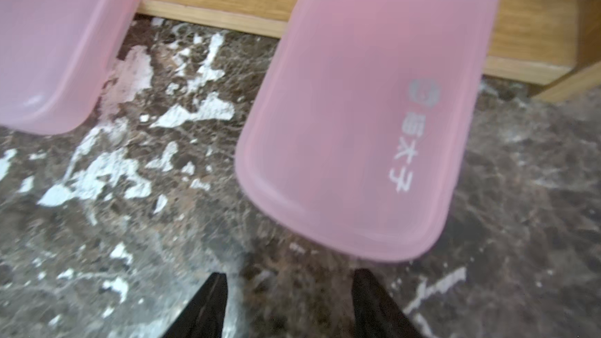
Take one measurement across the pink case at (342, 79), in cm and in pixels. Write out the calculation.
Actual size ≈ 7.5 cm
Opposite edges: (271, 63), (472, 110)
Apparent size = √((472 − 271)² + (110 − 63)²) = 206 px
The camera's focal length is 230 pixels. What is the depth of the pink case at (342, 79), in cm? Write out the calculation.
Depth = focal length × actual size / apparent size = 230 × 7.5 / 206 = 8.4 cm
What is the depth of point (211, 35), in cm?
14.7
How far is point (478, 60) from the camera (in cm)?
8.6
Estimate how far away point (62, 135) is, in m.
0.141
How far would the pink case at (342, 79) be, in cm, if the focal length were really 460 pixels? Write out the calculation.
Depth = focal length × actual size / apparent size = 460 × 7.5 / 206 = 16.7 cm
